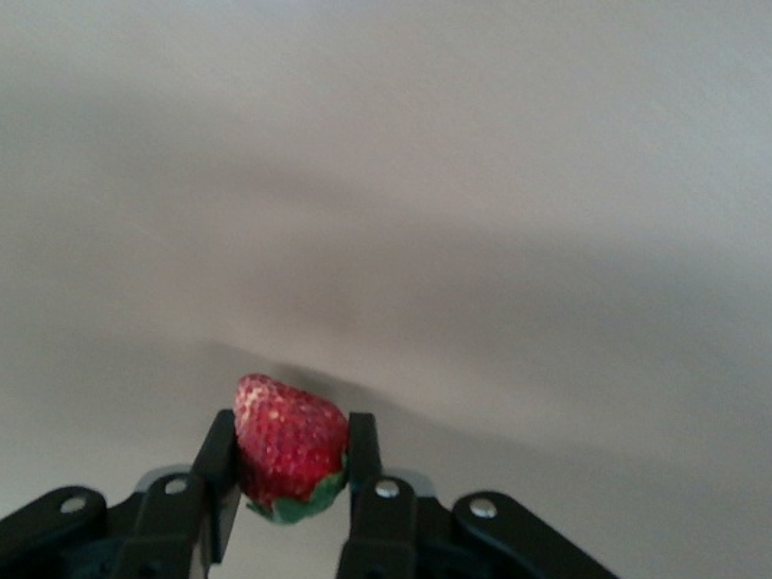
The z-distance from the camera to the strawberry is 13.6 cm.
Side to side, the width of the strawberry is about 2.6 cm.
